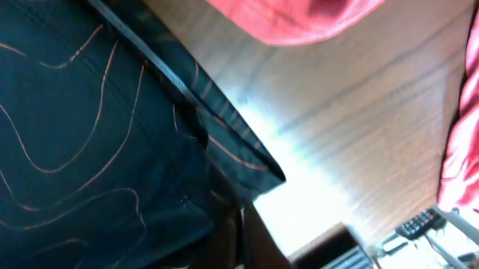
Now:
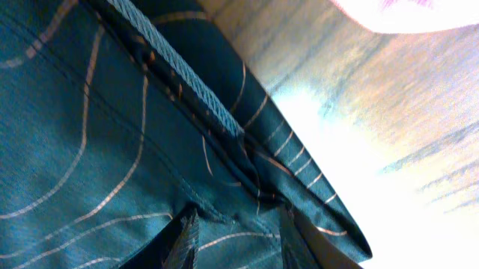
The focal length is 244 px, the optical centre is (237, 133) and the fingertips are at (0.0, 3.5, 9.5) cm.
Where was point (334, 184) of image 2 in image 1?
[257, 136]
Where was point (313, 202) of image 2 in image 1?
[246, 148]
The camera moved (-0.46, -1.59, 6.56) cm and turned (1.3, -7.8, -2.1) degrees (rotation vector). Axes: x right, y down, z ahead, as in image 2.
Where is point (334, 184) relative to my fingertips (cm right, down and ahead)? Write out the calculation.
Match in image 1: (257, 136)
Lens distortion: small
With the camera's turn undone = (257, 136) rotated by (-1.3, 7.8, 2.1) degrees = (291, 143)
Parallax in x = 291 - 334 = -43 px
Pixels from centre = 291 - 237 = 54 px
Depth = (focal length · move right - pixels from centre · move ahead) / parallax = (244 · (-0.46) - 54 · 6.56) / (-43) = (-112.24 - 354.24) / (-43) = -466.48 / (-43) = 10.8 cm
Right of the camera = (x - centre x) · depth / focal length = (334 - 237) · 10.8 / 244 = 4.3 cm
Down from the camera = (y - centre y) · depth / focal length = (184 - 133) · 10.8 / 244 = 2.3 cm
From the fingertips = (right, down, depth) - fingertips = (4.3, 2.3, 10.8) - (0.0, 3.5, 9.5) = (4.3, -1.2, 1.3) cm
Would closing now pinch that exact spot? no
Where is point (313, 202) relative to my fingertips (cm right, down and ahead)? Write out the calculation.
Match in image 1: (246, 148)
Lens distortion: small
With the camera's turn undone = (246, 148) rotated by (-1.3, 7.8, 2.1) degrees = (279, 155)
Parallax in y = 155 - 202 = -47 px
Pixels from centre = 155 - 133 = 22 px
Depth = (focal length · move down - pixels from centre · move ahead) / parallax = (244 · (-1.59) - 22 · 6.56) / (-47) = (-387.96 - 144.32) / (-47) = -532.28 / (-47) = 11.3 cm
Right of the camera = (x - centre x) · depth / focal length = (313 - 237) · 11.3 / 244 = 3.5 cm
Down from the camera = (y - centre y) · depth / focal length = (202 - 133) · 11.3 / 244 = 3.2 cm
From the fingertips = (right, down, depth) - fingertips = (3.5, 3.2, 11.3) - (0.0, 3.5, 9.5) = (3.5, -0.3, 1.8) cm
Would closing now pinch that exact spot? no
